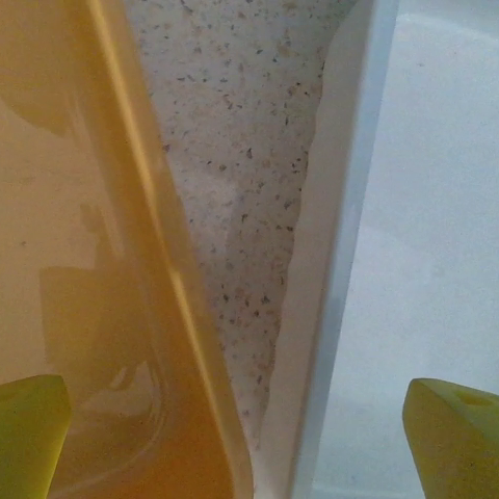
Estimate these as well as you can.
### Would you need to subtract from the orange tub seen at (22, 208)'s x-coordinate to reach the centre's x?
no

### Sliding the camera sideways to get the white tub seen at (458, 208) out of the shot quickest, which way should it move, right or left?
left

